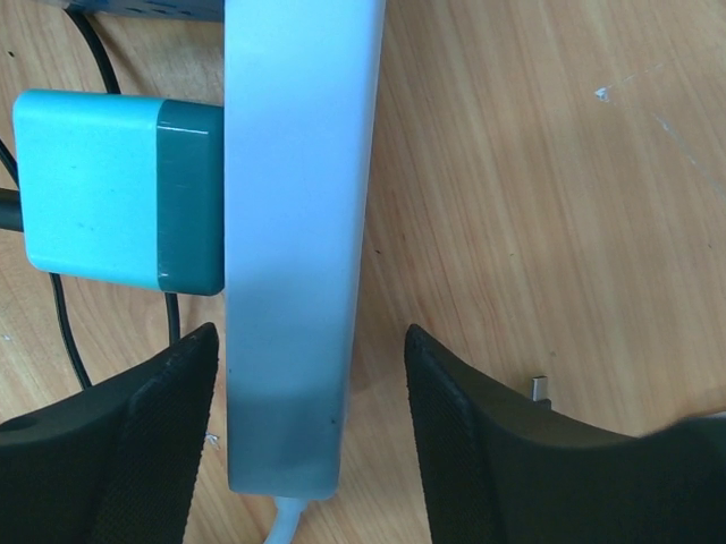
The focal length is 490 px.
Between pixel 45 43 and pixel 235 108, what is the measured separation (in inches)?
3.60

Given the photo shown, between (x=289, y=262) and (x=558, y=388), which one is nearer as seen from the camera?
(x=289, y=262)

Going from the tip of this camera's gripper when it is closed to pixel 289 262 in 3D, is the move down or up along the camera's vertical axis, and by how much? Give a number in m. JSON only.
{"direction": "up", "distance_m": 0.021}

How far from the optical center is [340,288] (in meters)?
0.10

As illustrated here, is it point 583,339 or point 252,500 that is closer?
point 583,339

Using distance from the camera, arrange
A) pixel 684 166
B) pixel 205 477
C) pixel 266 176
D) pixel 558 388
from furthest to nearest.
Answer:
pixel 205 477 → pixel 558 388 → pixel 684 166 → pixel 266 176

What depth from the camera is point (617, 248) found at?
0.467 ft

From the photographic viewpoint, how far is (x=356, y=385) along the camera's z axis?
0.16m

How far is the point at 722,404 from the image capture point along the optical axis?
0.15 meters

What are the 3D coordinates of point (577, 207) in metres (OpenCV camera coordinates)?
(0.060, -0.018, 0.140)

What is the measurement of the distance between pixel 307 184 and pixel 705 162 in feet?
0.36

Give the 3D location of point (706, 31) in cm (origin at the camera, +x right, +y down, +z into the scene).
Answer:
(8.4, -6.0, 12.5)

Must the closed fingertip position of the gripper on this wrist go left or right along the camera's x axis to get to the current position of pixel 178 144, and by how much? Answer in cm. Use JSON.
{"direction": "left", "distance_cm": 2.0}

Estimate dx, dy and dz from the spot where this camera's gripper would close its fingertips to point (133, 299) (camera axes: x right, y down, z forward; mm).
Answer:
(-61, -9, 9)

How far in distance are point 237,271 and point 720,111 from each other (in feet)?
0.42

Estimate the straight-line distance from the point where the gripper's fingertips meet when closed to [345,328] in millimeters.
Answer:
46

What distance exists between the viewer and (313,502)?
0.18 metres

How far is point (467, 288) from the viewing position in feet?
0.49

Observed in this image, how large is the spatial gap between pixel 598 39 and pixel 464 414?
10.2cm

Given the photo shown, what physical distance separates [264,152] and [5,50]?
4.26 inches

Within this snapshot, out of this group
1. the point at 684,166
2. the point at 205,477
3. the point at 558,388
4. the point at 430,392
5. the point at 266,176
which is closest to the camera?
the point at 266,176

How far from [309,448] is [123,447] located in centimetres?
4.5

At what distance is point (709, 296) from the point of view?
0.14m

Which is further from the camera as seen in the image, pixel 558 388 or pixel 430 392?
pixel 558 388

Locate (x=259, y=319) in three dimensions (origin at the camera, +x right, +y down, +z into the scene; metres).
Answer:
(-0.022, 0.010, 0.103)

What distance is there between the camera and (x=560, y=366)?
0.15 m

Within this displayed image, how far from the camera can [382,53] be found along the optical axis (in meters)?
0.13
